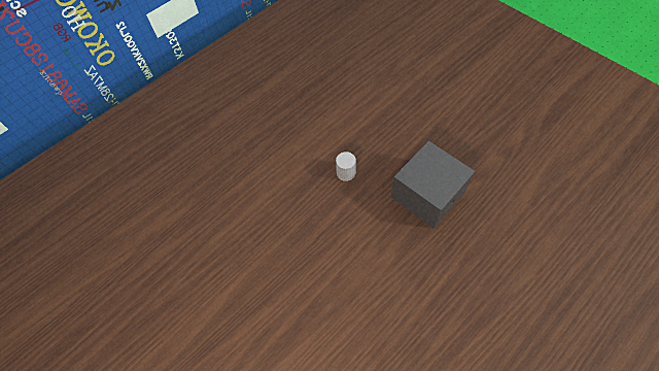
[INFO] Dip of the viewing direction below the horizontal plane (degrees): 60°
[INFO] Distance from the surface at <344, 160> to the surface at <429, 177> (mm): 97 millimetres
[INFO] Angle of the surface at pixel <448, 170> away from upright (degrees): 90°
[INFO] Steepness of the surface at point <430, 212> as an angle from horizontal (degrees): 90°
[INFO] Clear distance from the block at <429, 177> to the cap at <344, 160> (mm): 49 millimetres
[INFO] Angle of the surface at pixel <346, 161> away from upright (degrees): 89°
